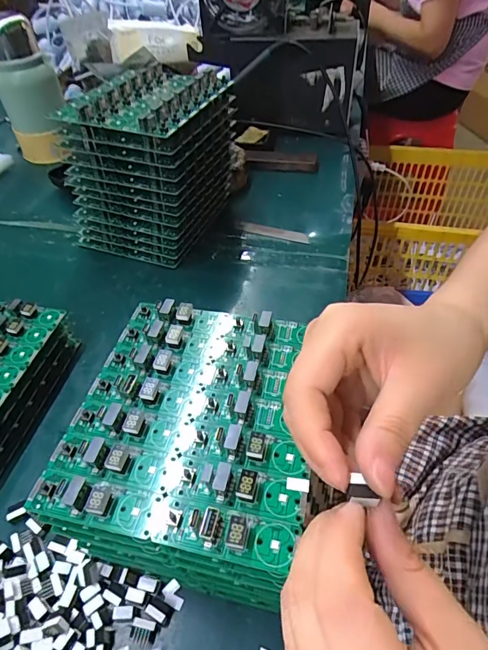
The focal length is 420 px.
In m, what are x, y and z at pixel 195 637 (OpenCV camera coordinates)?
(-0.028, 0.183, 0.244)

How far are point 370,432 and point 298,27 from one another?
615 millimetres

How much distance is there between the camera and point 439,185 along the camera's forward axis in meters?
1.36

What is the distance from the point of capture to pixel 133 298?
17.40 inches

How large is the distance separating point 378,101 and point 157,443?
4.363ft

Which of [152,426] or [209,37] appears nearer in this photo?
[152,426]

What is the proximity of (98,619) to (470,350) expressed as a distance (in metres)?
0.25

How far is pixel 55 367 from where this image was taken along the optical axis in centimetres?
37.8

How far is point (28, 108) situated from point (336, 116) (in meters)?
0.44

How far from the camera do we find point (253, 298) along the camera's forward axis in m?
0.43

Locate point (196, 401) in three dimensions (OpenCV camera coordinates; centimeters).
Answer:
(-2.8, 4.5, 24.6)

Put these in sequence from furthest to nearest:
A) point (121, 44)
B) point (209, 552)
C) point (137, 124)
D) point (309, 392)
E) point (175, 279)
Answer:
point (121, 44)
point (175, 279)
point (137, 124)
point (209, 552)
point (309, 392)

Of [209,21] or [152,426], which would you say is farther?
[209,21]

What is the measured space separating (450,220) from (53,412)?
1.46 m

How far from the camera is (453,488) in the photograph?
340 millimetres

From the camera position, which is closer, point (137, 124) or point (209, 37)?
point (137, 124)

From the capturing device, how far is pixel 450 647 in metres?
0.14

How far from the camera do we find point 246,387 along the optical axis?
9.82 inches

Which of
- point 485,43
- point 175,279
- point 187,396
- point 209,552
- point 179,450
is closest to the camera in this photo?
point 209,552

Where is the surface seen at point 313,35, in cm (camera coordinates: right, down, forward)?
(9.4, -39.4, 56.7)

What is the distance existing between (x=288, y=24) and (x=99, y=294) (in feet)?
1.50

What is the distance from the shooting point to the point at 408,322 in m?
0.19

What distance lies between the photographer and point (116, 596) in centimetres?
25.2
